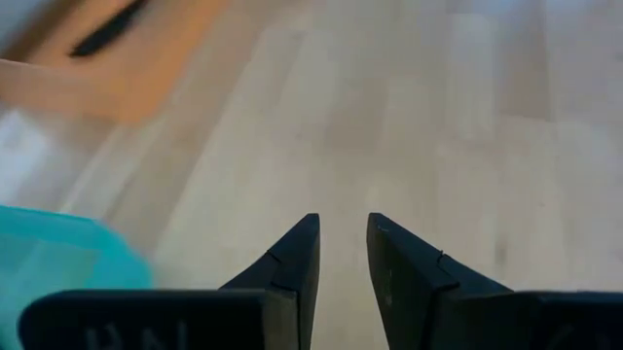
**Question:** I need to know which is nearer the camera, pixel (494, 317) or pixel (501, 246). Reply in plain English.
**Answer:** Pixel (494, 317) is nearer the lens.

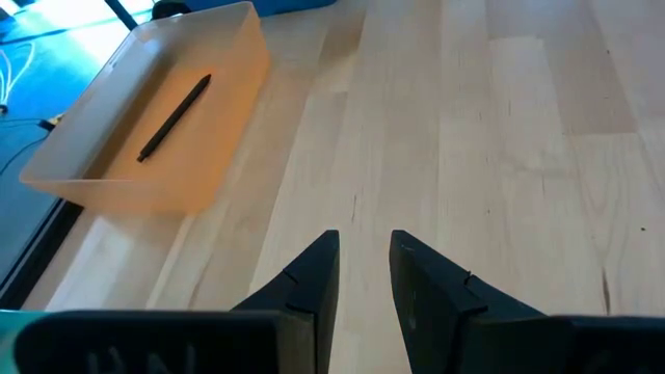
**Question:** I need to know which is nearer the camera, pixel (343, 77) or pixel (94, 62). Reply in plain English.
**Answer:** Pixel (343, 77) is nearer the lens.

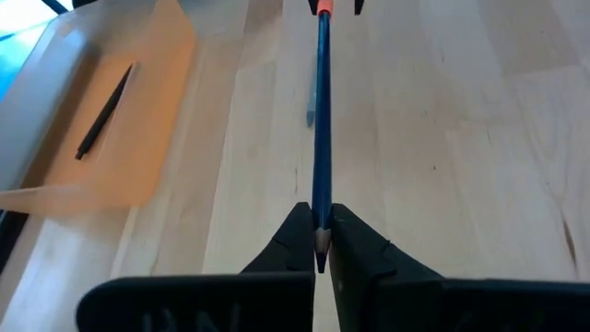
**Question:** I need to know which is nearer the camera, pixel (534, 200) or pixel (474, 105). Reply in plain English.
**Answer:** Pixel (534, 200) is nearer the lens.

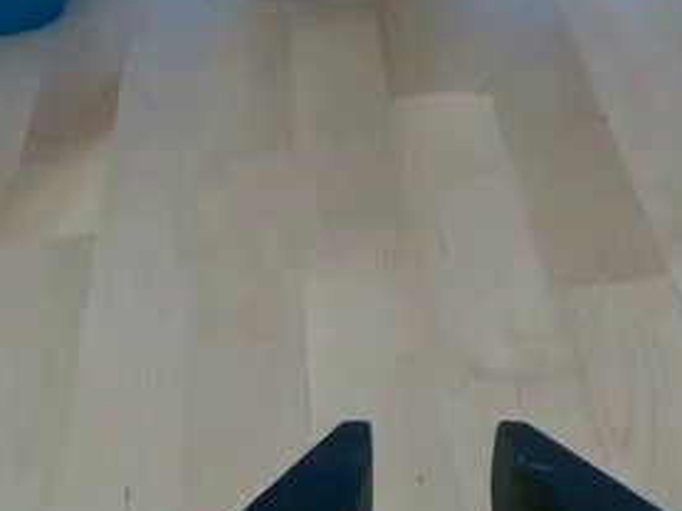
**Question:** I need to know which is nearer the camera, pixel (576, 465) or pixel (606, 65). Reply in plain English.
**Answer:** Pixel (576, 465) is nearer the lens.

